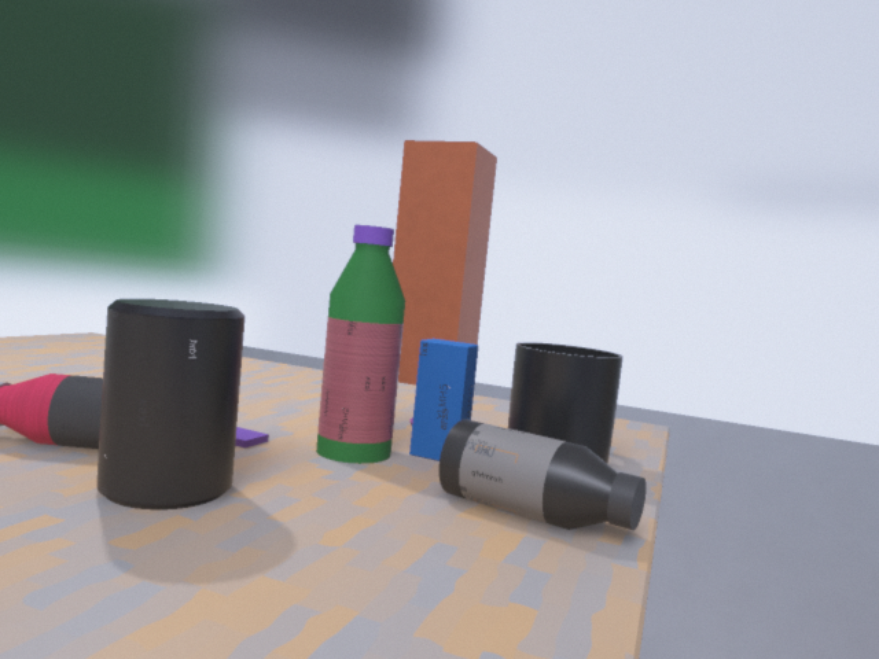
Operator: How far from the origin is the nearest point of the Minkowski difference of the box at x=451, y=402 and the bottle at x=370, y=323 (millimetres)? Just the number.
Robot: 15
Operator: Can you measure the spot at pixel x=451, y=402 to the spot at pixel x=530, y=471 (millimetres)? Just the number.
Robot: 129
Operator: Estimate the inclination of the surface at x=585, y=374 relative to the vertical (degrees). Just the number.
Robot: 0
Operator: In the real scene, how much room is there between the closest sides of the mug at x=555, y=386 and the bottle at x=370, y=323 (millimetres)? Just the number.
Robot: 90
